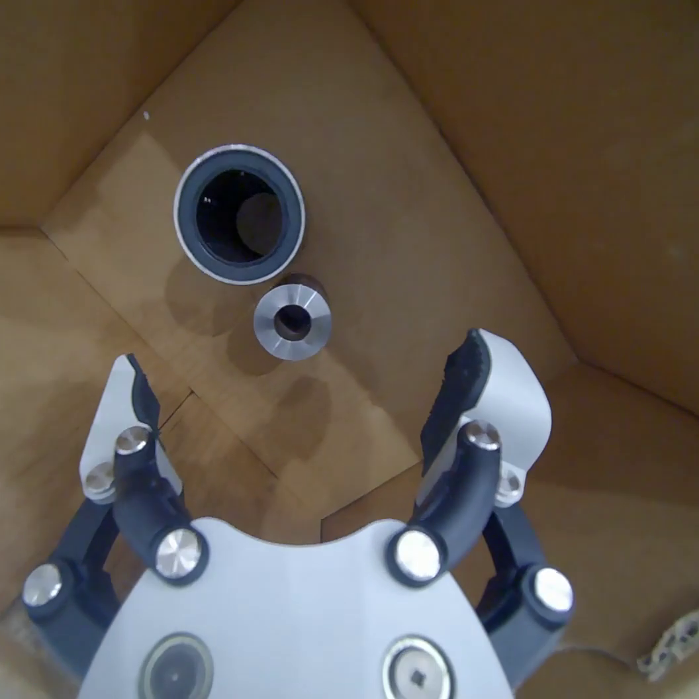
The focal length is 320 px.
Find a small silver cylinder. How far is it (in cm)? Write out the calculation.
Position in the image: (291, 320)
Edges: (263, 347), (325, 294)
Size in pixels = sqrt((325 - 263)^2 + (347 - 294)^2) = 82 px
True size: about 3.9 cm
Depth = focal length * true size / size in pixels = 320 * 3.9 / 82 = 15.2 cm
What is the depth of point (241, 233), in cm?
18.4
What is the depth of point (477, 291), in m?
0.19
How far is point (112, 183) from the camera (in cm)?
17.9
